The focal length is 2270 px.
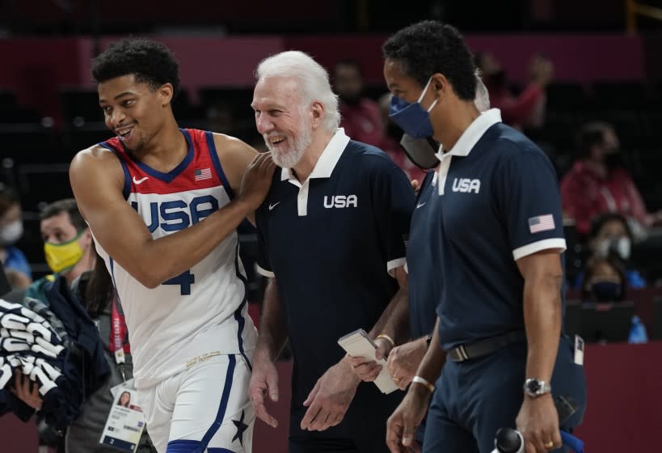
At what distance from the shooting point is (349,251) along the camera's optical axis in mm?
7687

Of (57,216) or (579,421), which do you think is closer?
(579,421)

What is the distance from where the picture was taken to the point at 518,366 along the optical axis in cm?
610

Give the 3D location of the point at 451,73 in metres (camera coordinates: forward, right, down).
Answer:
(6.36, 0.34, -0.43)

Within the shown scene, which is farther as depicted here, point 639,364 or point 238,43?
point 238,43

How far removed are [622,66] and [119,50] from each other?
23703 mm

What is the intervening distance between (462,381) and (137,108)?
2022 millimetres

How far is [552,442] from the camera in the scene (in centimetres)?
573

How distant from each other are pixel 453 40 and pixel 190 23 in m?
25.1

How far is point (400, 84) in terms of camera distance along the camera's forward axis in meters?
6.47

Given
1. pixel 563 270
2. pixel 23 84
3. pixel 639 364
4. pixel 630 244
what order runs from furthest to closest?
1. pixel 23 84
2. pixel 630 244
3. pixel 639 364
4. pixel 563 270

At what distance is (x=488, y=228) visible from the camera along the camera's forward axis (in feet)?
20.0

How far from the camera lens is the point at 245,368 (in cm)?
790

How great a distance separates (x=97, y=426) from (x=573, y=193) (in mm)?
10607

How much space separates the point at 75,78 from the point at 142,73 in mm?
18103

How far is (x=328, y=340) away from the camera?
7.73 meters

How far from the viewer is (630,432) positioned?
11078 millimetres

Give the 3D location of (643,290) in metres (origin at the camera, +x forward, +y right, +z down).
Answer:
(14.59, 2.01, 0.41)

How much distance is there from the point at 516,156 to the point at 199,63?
21510 millimetres

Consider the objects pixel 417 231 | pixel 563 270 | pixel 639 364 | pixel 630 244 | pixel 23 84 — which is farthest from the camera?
pixel 23 84

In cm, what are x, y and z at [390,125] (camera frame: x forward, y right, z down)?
(1579, 41, -70)

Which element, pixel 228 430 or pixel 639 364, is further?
pixel 639 364

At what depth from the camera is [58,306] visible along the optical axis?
1002 centimetres
